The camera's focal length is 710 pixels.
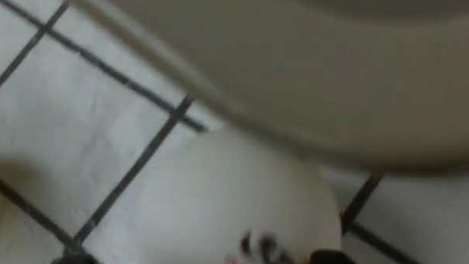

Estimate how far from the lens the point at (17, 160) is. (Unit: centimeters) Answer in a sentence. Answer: The estimated depth of the point at (17, 160) from the camera is 17.5 centimeters.
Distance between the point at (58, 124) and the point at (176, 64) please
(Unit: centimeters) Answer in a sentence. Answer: The straight-line distance between the point at (58, 124) and the point at (176, 64) is 11.1 centimeters.
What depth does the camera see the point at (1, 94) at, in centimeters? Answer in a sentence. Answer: The estimated depth of the point at (1, 94) from the camera is 18.4 centimeters.
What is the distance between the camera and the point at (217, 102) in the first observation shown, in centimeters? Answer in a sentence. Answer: The z-distance from the camera to the point at (217, 102) in the first observation shown is 7.2 centimeters.
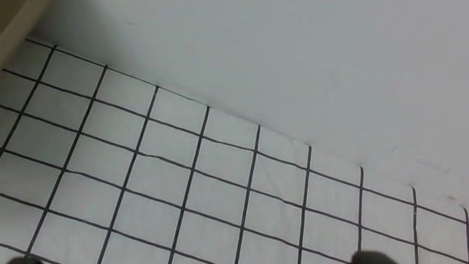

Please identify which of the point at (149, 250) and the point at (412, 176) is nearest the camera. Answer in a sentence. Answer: Of the point at (149, 250) and the point at (412, 176), the one in front from the camera's view is the point at (149, 250).
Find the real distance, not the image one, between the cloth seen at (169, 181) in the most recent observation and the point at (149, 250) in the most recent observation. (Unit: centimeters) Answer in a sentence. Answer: The cloth seen at (169, 181) in the most recent observation and the point at (149, 250) in the most recent observation are 6.8 centimeters apart.
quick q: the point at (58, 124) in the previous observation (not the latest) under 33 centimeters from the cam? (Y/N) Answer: Y
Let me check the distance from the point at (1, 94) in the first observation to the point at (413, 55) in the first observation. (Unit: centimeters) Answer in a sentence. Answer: Measured in 3D, the distance from the point at (1, 94) in the first observation to the point at (413, 55) in the first observation is 13.9 centimeters.
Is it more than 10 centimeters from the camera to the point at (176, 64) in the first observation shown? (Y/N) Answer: N
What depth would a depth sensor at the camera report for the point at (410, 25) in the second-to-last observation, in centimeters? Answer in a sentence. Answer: The camera is separated from the point at (410, 25) in the second-to-last observation by 7.2 centimeters.
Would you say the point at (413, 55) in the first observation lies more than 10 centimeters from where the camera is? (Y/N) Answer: N
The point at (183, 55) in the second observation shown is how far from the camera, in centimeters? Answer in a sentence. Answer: Seen from the camera, the point at (183, 55) in the second observation shown lies at a depth of 59.7 centimeters.
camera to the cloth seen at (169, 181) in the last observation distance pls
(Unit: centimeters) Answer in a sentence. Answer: The camera depth at the cloth seen at (169, 181) in the last observation is 55.7 centimeters.
